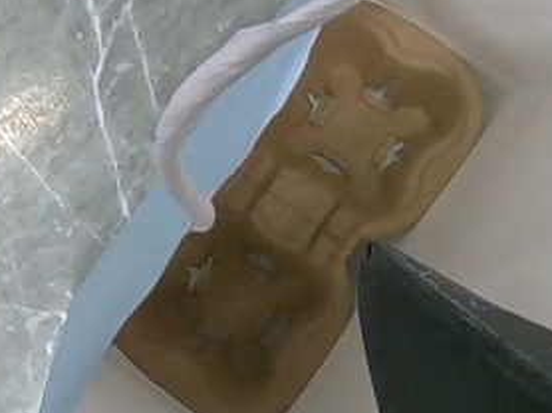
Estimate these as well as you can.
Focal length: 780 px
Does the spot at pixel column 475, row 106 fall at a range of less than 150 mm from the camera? No
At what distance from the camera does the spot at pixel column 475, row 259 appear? Estimated at 312 mm.
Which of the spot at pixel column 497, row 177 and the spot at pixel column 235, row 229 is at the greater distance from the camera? The spot at pixel column 235, row 229 is the farther one.
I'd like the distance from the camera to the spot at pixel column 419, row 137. Depth: 403 mm.
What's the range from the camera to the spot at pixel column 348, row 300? Somewhere near 383 mm.
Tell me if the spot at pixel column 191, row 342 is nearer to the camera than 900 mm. Yes
